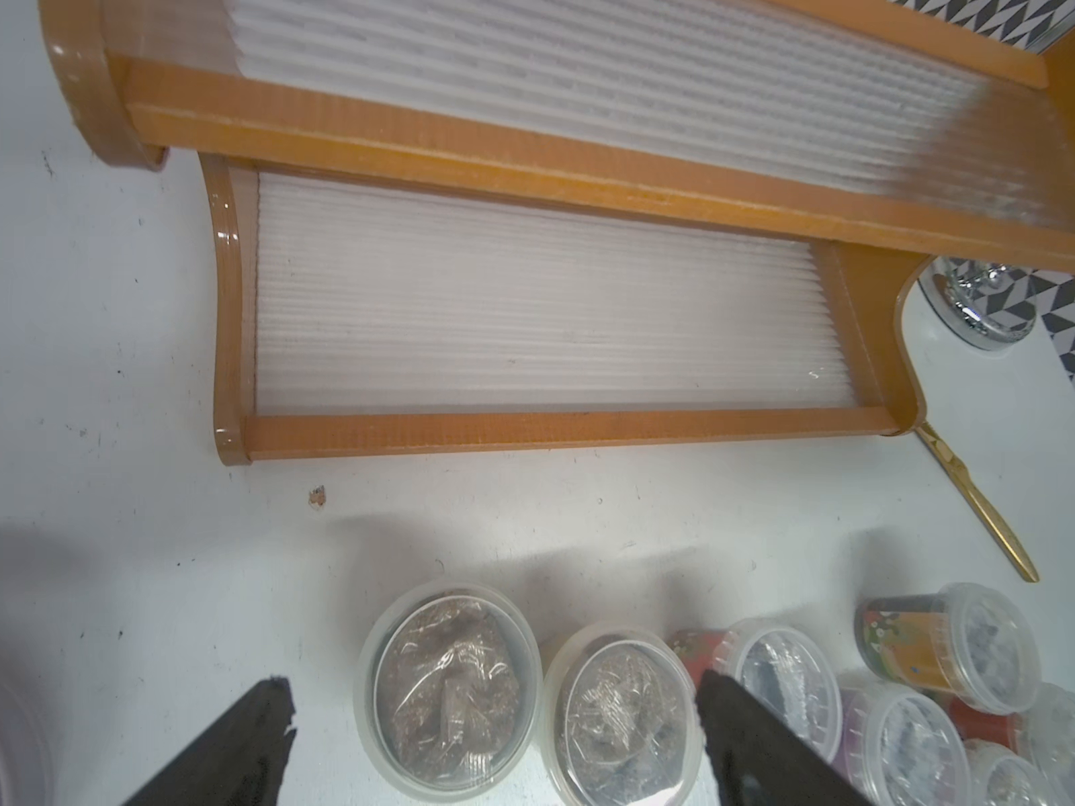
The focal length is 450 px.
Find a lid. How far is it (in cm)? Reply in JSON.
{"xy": [986, 642], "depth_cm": 27.6}
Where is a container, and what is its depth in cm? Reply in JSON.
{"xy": [449, 667], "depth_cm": 19.4}
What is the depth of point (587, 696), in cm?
20.7
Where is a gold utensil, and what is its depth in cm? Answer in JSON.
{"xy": [955, 465], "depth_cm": 39.8}
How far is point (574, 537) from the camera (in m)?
0.286
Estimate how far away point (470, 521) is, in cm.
26.9
